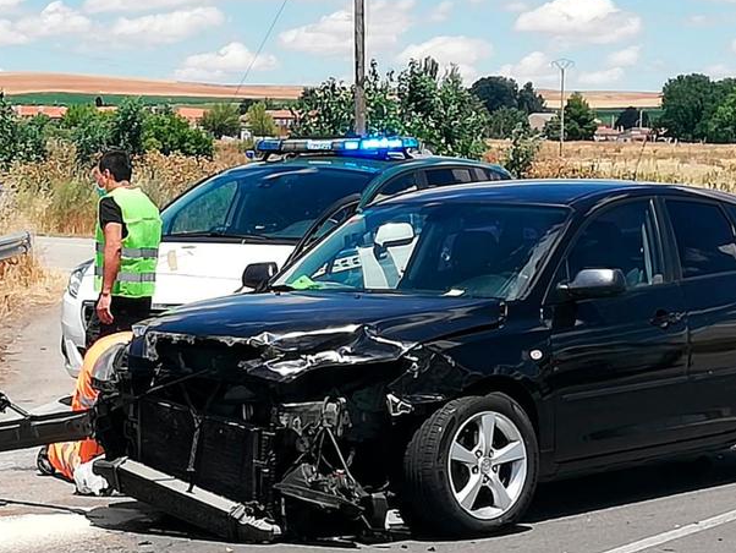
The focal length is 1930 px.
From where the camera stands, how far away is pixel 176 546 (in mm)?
9116

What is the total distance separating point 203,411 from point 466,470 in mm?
1272

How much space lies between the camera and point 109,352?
10351 millimetres

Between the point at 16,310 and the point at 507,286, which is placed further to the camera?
the point at 16,310

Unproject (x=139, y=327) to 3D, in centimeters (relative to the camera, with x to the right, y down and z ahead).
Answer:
(-114, 25, 963)

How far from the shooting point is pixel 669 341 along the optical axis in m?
10.2

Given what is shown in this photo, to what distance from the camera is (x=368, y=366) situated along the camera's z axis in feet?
29.1

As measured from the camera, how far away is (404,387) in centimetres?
890

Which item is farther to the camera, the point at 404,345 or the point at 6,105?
the point at 6,105

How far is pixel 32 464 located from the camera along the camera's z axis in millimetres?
11611

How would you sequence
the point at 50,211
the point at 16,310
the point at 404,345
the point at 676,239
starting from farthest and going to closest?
the point at 50,211
the point at 16,310
the point at 676,239
the point at 404,345

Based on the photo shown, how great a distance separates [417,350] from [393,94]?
103 feet

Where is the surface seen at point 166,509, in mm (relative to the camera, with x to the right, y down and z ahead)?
(-948, 1098, 9060)

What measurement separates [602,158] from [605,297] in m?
57.6

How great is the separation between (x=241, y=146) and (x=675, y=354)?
187ft

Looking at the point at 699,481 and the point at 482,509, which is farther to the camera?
the point at 699,481

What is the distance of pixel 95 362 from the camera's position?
10.4 m

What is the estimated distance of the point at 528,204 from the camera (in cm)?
1033

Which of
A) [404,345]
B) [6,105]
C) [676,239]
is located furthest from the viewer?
[6,105]

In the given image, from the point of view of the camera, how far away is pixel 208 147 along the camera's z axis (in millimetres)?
64071

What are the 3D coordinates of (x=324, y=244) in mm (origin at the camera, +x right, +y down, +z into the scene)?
(-242, -180, 10806)

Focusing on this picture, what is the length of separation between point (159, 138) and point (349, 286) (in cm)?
5871

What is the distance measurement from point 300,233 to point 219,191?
1078mm
